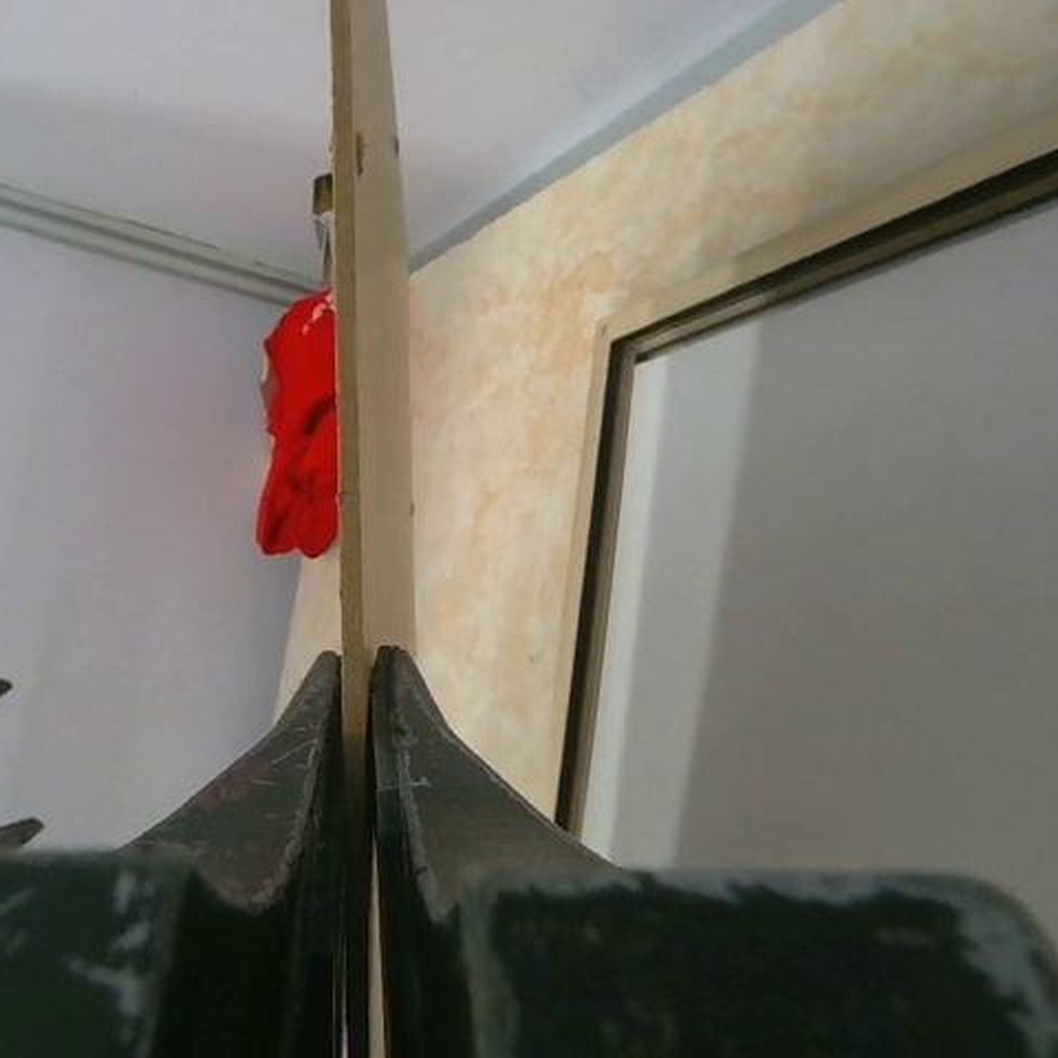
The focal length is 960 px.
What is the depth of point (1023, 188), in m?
0.308
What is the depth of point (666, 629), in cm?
43.0
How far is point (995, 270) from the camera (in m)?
0.313
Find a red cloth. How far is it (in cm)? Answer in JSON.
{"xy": [298, 516], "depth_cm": 84.9}
